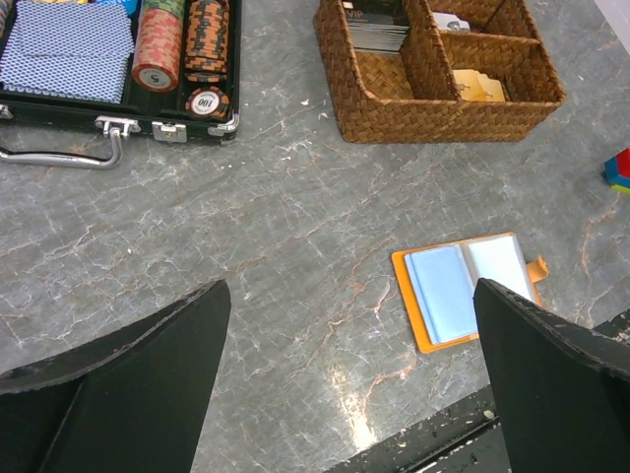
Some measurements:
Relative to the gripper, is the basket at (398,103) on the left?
No
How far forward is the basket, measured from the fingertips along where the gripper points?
283 millimetres
